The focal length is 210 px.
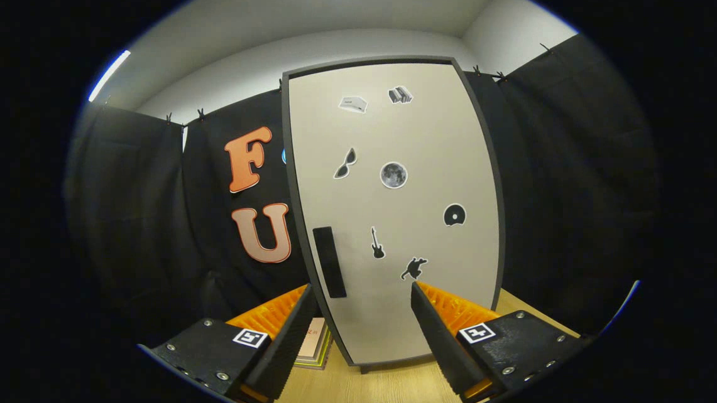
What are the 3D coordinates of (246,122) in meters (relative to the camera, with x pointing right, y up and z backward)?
(-0.592, 0.480, -0.893)

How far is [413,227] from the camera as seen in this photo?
1.074 feet

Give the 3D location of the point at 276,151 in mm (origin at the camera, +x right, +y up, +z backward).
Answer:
(-378, 265, -876)

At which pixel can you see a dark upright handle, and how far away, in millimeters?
(330, 262), 330 millimeters

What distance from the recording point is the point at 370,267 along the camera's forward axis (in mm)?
334

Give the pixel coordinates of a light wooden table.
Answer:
(352, 390)

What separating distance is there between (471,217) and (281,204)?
75.9 centimetres

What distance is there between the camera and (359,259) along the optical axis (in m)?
0.335

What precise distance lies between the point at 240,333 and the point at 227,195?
3.341 ft

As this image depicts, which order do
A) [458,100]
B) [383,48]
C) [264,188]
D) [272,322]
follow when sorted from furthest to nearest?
1. [383,48]
2. [264,188]
3. [458,100]
4. [272,322]

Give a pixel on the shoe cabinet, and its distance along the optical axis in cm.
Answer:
(386, 310), 33.9 cm

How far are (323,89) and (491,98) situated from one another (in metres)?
1.125

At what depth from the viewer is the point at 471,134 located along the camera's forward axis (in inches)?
12.34

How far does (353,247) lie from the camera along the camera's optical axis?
1.096 ft

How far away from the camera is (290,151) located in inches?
13.29

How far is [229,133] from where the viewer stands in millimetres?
892

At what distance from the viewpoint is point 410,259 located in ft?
1.083

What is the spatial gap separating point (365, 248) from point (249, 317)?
256 mm

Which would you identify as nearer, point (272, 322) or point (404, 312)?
point (272, 322)

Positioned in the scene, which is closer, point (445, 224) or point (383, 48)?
point (445, 224)
